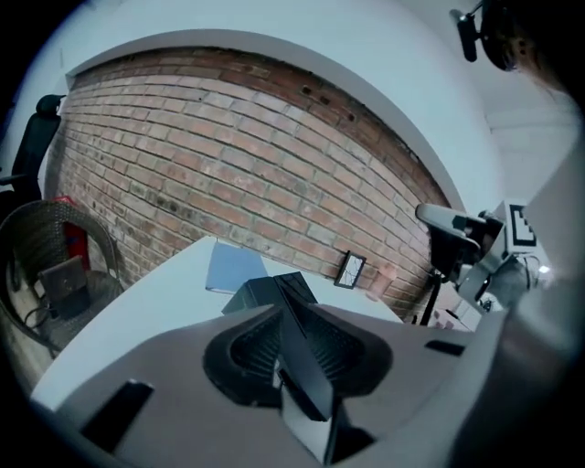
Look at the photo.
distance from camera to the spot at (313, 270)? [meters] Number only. 0.532
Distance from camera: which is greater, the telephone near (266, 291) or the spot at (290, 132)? spot at (290, 132)
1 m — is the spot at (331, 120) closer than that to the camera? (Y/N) Y
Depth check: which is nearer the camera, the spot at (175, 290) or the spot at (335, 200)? spot at (175, 290)
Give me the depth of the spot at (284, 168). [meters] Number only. 0.424
